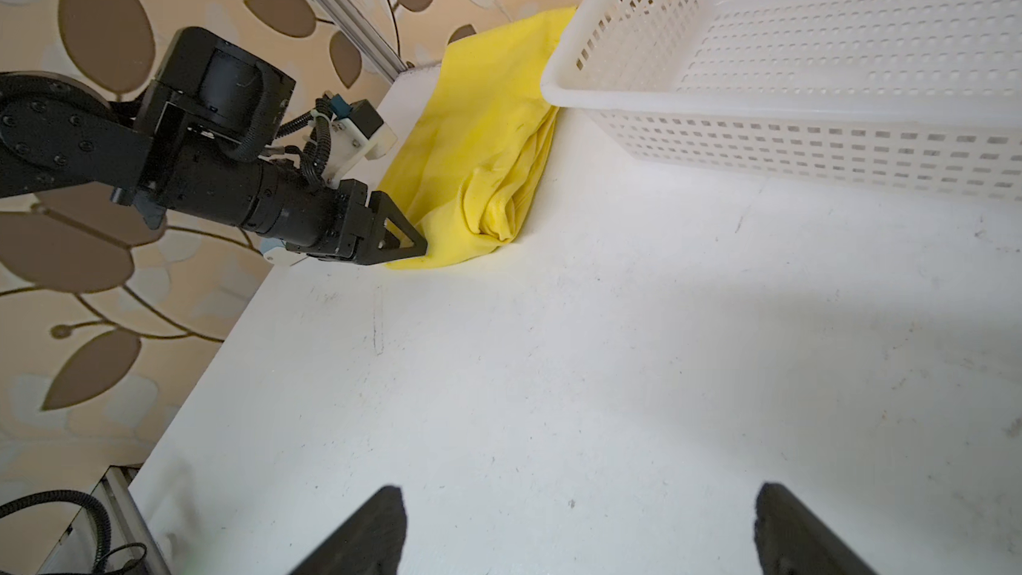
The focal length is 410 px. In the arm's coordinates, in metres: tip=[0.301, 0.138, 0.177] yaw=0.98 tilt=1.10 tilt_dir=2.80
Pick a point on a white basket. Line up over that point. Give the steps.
White basket: pixel (930, 57)
Going straight down, the gripper lands at: (706, 546)
Error right in the image ≈ 0.208 m
Error up in the image ≈ 0.278 m
Image right, in the arm's axes = (cos(yaw), sin(yaw)) = (cos(0.98), sin(0.98)) = (0.557, 0.830)
Image up, in the arm's axes = (-sin(yaw), cos(yaw)) = (-0.830, 0.557)
Move = error right · image right + error up · image up = 0.208 · (0.557, 0.830) + 0.278 · (-0.830, 0.557) = (-0.115, 0.327) m
Target = tip + move = (0.301, 0.138) + (-0.115, 0.327) = (0.186, 0.465) m
Length of the move = √((-0.115)² + 0.327²) = 0.347 m
Lined up before moving (within 0.02 m)? 0.347 ≥ 0.02, so no
